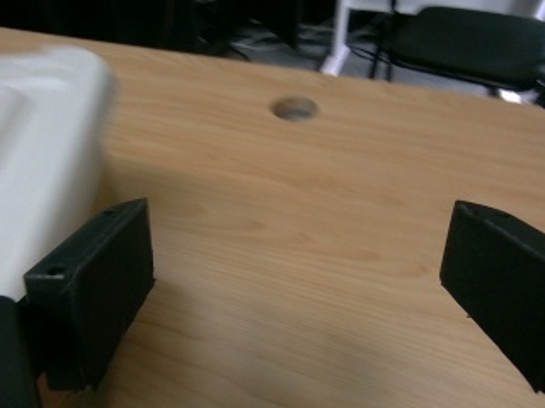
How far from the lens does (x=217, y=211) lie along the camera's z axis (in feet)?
0.950

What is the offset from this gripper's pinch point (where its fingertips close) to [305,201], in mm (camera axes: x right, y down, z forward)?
(21, -8, 184)

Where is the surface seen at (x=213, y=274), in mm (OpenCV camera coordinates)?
(-40, 48, 250)

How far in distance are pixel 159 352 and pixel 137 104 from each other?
285 millimetres

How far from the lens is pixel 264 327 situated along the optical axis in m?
0.224

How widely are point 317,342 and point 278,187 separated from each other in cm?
13.3

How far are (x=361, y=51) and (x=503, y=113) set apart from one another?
5.456 feet

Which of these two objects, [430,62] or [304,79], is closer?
[304,79]

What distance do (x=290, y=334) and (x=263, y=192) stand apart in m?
0.122

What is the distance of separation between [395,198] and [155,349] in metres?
0.207

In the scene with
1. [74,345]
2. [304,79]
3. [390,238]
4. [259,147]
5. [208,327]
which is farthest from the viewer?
[304,79]

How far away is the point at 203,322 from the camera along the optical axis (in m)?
0.226

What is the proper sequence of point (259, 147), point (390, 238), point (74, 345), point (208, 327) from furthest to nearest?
point (259, 147) > point (390, 238) > point (208, 327) > point (74, 345)

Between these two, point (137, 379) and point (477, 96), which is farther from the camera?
point (477, 96)

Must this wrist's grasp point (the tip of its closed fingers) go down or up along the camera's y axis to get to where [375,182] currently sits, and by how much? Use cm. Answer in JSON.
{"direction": "up", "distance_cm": 2.4}

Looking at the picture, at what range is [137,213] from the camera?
0.279 ft

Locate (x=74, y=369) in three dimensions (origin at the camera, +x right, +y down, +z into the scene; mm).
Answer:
(-35, 29, 64)

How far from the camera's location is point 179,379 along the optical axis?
20.3 cm

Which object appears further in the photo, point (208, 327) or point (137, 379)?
point (208, 327)

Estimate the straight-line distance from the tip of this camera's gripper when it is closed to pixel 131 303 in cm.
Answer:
5.0

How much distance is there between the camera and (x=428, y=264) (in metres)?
0.254

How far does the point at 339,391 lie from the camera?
198mm

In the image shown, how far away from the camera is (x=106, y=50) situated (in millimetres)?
505

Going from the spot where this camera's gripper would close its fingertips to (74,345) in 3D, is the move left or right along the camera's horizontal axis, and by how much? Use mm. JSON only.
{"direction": "left", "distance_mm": 39}

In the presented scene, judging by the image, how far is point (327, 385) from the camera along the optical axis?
0.660ft

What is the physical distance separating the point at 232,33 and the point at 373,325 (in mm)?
2026

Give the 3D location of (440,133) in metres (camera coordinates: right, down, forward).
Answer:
(0.160, -0.068, 0.358)
